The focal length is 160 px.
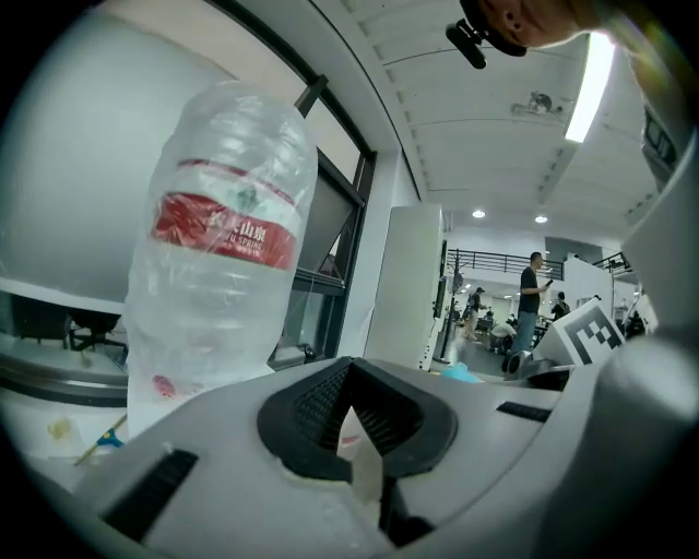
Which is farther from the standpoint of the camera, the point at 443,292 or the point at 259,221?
the point at 443,292

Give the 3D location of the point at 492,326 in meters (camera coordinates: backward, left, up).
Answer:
(-3.619, -4.018, -1.399)

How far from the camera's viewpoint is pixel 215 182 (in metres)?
0.135

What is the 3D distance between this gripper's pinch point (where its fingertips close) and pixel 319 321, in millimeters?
1431

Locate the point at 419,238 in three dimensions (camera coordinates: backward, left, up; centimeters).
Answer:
(-116.5, -54.4, 28.9)

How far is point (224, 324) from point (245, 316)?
28mm

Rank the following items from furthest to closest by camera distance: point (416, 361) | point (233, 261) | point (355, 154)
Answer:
point (355, 154), point (416, 361), point (233, 261)

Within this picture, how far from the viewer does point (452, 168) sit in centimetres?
174.5

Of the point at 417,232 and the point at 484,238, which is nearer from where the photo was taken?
the point at 417,232

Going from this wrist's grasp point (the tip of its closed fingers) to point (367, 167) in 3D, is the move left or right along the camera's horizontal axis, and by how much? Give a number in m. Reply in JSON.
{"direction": "right", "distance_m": 0.201}

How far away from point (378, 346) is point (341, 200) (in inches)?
47.71

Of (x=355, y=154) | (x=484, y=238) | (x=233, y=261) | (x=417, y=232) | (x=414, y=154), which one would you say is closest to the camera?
(x=233, y=261)

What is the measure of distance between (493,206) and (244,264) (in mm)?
3005

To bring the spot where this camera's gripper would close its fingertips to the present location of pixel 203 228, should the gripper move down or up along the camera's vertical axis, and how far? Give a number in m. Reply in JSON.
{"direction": "up", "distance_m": 0.103}

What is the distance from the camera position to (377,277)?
129.9 centimetres

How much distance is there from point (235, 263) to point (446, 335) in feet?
9.334

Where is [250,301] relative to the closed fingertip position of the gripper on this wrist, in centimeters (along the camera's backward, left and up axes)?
(-7.7, 12.8, 2.2)

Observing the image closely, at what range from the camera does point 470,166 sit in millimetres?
1585

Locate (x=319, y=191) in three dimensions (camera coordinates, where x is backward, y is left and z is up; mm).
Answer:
(-1097, 202, 614)

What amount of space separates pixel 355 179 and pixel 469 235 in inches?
241.64

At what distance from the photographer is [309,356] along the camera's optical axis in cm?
95.2

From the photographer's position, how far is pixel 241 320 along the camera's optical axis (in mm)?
179

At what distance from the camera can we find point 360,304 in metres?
1.329

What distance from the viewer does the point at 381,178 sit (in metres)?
1.452

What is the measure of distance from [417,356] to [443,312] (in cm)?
77.4

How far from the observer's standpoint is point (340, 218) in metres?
1.348

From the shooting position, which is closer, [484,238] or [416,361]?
[416,361]
